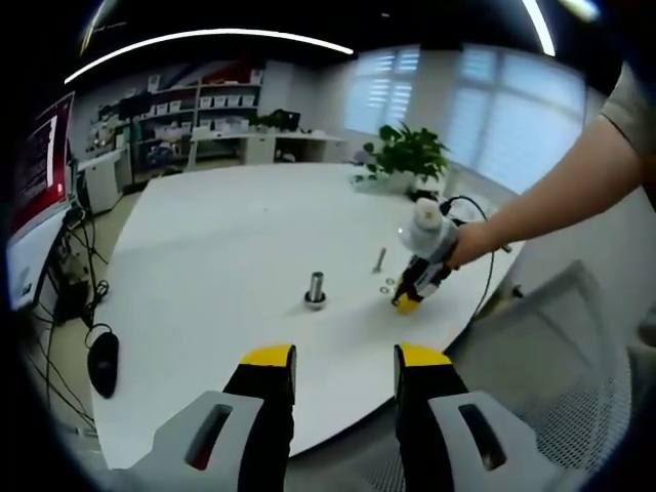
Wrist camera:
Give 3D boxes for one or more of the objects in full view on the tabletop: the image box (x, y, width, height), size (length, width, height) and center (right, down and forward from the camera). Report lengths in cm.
1. metal bolt: [309, 272, 15, 30], [2.1, 1.2, 6.6], [-2.0, 7.4, 34.5] cm

